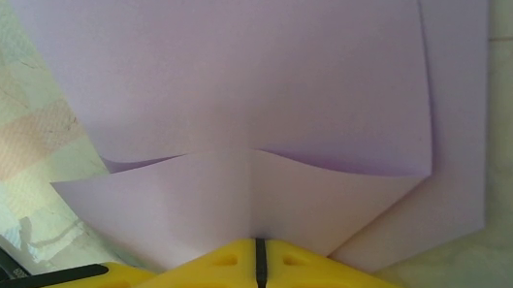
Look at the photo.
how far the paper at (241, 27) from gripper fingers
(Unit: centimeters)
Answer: Approx. 5.7 centimeters
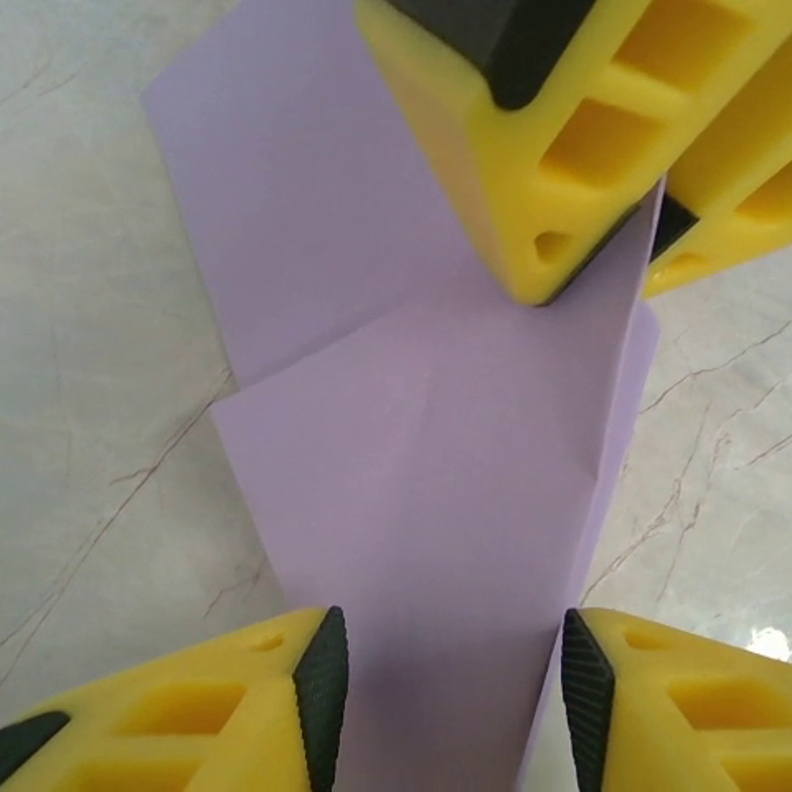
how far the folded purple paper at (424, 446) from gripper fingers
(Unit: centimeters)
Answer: Approx. 4.0 centimeters
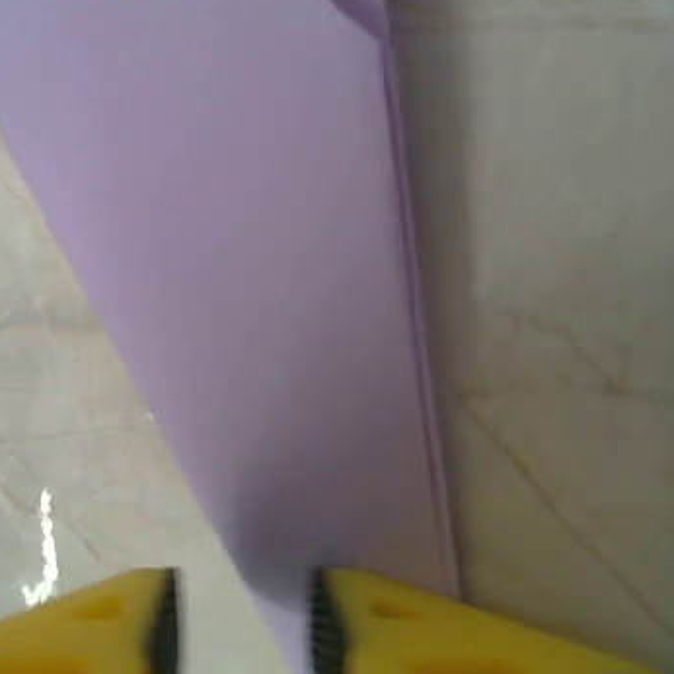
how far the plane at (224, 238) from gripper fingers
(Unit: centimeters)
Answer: Approx. 4.5 centimeters
